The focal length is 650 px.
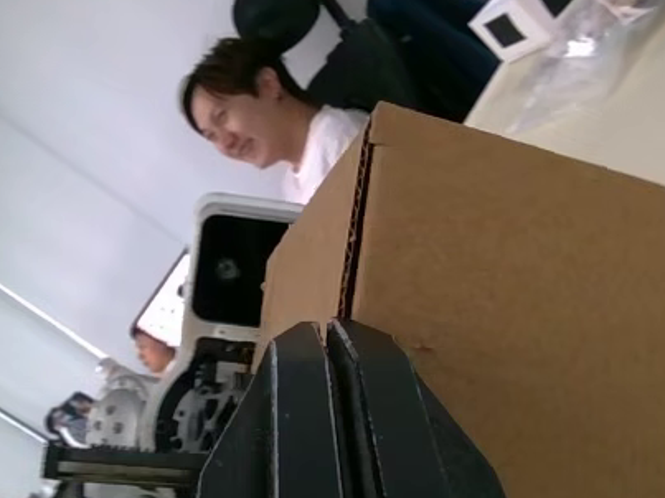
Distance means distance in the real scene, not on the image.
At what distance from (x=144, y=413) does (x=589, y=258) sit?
16.9 centimetres

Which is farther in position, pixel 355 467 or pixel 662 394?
pixel 662 394

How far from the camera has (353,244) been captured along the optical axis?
0.109m

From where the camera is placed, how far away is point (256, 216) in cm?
23.1

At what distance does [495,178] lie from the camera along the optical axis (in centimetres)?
11.7

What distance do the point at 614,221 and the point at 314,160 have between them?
974 mm

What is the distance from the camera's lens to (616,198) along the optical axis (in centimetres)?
12.4

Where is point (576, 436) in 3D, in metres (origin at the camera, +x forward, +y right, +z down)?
(0.109, 0.041, 0.032)

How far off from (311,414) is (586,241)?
72mm

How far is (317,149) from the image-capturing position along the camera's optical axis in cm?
107.5

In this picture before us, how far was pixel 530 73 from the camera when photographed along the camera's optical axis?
64.8cm

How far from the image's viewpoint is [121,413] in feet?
0.774

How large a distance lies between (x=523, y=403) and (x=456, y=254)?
27 mm

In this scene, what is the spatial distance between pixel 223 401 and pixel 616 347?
0.141m

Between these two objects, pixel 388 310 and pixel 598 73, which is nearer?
pixel 388 310

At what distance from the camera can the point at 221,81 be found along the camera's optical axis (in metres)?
1.057

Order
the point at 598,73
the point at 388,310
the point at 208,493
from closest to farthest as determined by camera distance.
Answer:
the point at 208,493, the point at 388,310, the point at 598,73

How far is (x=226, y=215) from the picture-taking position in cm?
22.8

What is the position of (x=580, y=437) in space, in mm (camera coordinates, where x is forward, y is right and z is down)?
(109, 42, 32)

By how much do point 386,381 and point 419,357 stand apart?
3.1 centimetres

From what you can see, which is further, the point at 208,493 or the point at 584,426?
the point at 584,426

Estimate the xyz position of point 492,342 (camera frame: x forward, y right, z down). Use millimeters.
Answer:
(109, 27, 16)

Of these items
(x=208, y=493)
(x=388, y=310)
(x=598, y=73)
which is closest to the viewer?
(x=208, y=493)
